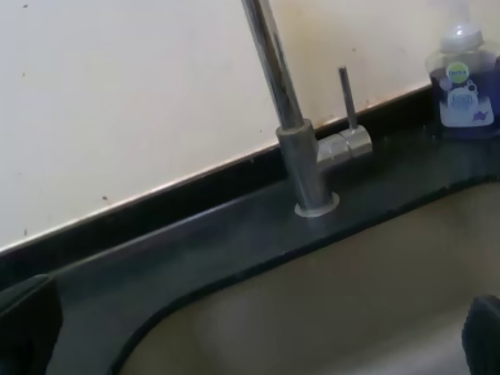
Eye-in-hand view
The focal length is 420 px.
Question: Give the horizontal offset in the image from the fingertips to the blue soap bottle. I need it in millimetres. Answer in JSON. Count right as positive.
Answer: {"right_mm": 165}

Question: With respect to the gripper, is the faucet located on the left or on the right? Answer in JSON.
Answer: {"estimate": "right"}

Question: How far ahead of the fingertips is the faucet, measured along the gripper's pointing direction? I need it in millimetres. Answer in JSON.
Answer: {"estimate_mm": 241}

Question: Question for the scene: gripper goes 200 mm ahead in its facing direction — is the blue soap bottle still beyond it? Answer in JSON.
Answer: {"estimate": true}

